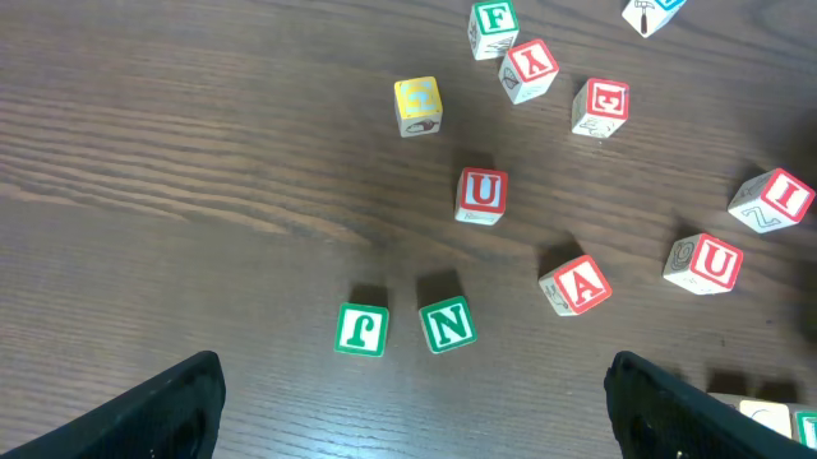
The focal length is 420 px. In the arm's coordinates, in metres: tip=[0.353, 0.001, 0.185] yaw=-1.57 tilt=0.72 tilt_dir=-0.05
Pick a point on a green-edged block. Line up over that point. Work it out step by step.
Green-edged block: at (447, 320)
Where the gripper would land: (397, 354)
Offset right in the picture: about 0.030 m
Offset up in the picture: about 0.022 m
Picture right, in the arm's axes = (cos(yaw), sin(yaw)) = (cos(-1.57), sin(-1.57)) = (0.001, -1.000)
Picture up, in the arm's axes = (-sin(yaw), cos(yaw)) = (1.000, 0.001)
Move = offset right * picture right + offset up * picture up = 0.030 * (0.001, -1.000) + 0.022 * (1.000, 0.001) = (0.022, -0.030) m
New position = tip + move = (0.353, 0.001) + (0.022, -0.030) = (0.375, -0.029) m
Length of the move = sqrt(0.022^2 + (-0.030)^2) = 0.037 m
Lined up before the move (within 0.02 m)? 0.037 >= 0.02, so no
